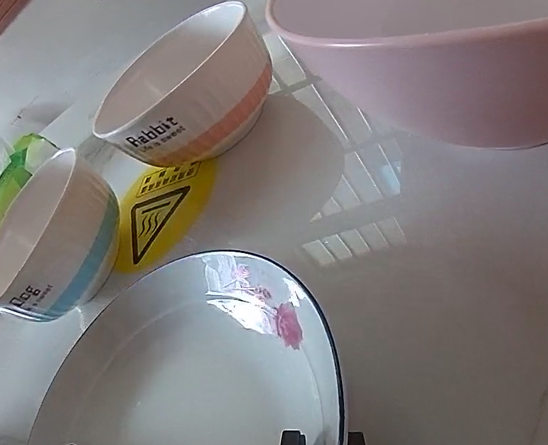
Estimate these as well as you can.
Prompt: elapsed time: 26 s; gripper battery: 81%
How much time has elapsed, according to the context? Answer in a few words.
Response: 26 seconds

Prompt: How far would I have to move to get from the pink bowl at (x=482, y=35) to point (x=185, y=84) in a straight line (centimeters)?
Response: approx. 15.1 centimeters

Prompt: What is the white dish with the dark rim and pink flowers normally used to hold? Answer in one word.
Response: Food

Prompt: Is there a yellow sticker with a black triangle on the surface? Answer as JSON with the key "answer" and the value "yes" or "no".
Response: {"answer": "yes"}

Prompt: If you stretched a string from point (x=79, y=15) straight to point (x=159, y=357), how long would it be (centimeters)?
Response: approx. 115.1 centimeters

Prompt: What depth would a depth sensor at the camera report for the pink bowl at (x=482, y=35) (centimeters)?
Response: approx. 8.4 centimeters

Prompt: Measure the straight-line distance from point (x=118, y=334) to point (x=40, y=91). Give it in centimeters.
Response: approx. 129.0 centimeters

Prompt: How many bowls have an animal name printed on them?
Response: Two bowls

